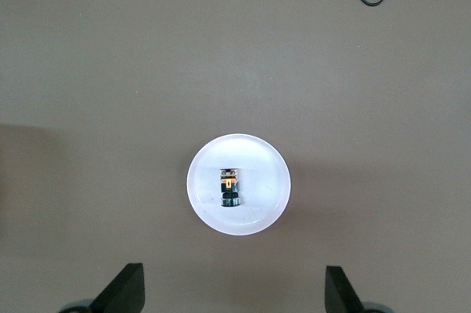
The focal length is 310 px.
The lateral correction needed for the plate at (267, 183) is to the right.
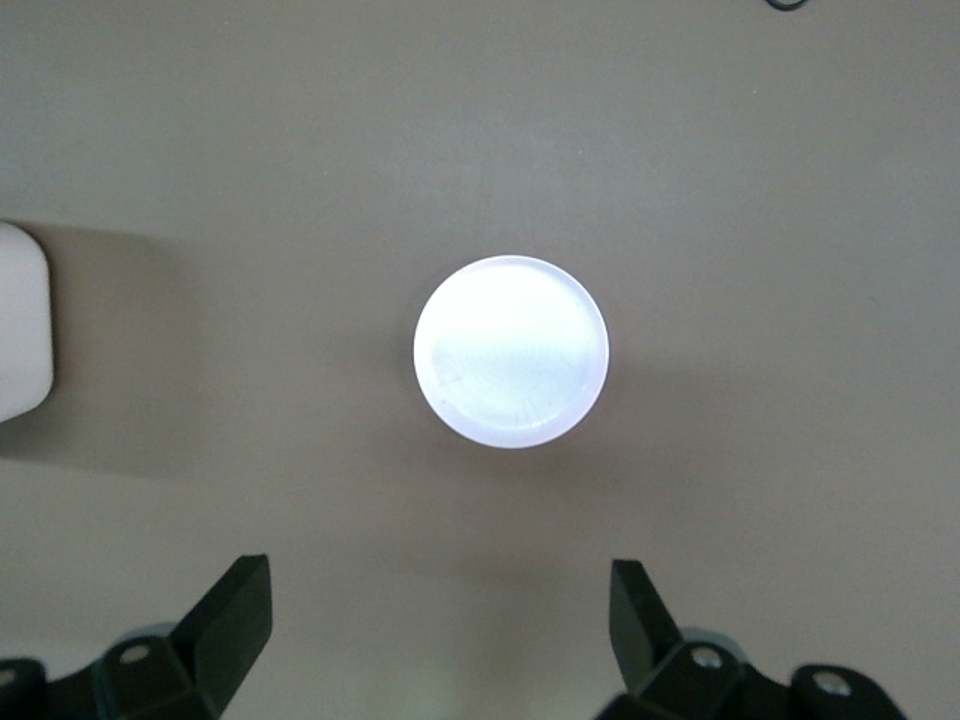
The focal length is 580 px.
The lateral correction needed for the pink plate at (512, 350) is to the right.
